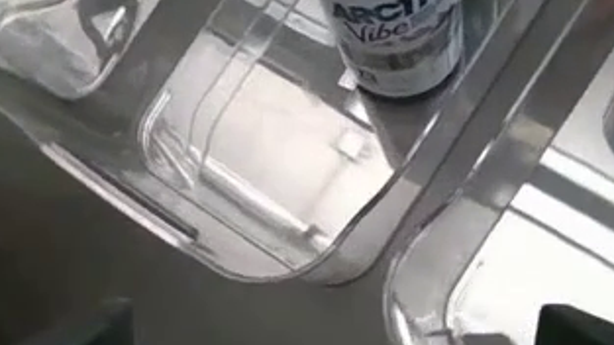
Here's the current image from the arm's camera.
### Kindly provide the distance between the spot at (538, 206) and the spot at (432, 126). Answer in inches.
2.4

### Kindly provide the distance between the spot at (385, 167) and the spot at (206, 206). Answer in inches.
3.6

### Kindly provide the distance between the spot at (579, 271) and the spot at (6, 238). Answer in inches.
11.6

### How far away does the spot at (432, 126) sit from the point where this was shot in inches?
12.1

